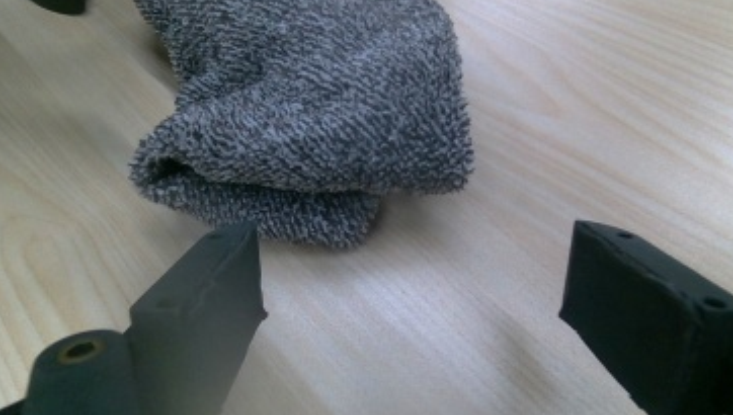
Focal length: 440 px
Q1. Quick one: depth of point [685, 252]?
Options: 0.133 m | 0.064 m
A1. 0.133 m

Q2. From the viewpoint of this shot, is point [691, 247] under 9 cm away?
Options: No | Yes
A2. No

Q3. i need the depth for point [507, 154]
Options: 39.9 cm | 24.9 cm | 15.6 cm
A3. 15.6 cm

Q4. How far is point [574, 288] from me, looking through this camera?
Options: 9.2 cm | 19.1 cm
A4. 9.2 cm

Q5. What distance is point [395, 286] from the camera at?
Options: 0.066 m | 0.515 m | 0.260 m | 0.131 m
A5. 0.131 m

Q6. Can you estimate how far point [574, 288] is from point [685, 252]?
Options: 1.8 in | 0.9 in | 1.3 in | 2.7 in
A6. 2.7 in

